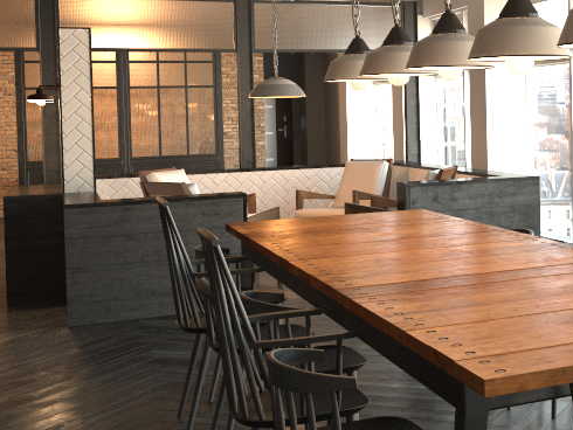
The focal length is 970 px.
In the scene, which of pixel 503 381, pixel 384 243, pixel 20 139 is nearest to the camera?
pixel 503 381

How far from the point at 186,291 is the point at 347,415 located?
5.06 feet

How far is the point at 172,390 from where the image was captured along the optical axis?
5395mm

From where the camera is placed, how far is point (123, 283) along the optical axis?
7330 mm

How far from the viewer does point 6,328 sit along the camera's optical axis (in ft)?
24.3

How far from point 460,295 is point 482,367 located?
2.99ft

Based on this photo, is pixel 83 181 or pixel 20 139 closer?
pixel 83 181

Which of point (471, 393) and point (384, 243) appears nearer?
point (471, 393)

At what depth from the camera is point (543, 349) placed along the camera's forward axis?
235 cm

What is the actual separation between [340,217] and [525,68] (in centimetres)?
266

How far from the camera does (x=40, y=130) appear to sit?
40.2 ft

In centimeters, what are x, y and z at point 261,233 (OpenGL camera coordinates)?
(-11, -9, -521)

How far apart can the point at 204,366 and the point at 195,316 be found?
225mm

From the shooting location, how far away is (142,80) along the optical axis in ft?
40.7

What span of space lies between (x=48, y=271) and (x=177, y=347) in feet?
7.67

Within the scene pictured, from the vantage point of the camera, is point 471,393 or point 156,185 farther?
point 156,185

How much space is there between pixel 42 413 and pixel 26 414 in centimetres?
7

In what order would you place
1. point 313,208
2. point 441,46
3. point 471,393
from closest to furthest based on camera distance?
1. point 471,393
2. point 441,46
3. point 313,208

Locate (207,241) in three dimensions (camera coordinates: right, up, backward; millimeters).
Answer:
(-215, -74, -3097)

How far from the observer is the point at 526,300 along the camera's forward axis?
2957 mm

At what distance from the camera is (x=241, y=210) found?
7.44 m

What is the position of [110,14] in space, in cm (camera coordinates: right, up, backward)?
(-181, 217, -1125)

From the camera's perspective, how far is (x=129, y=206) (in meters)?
7.29
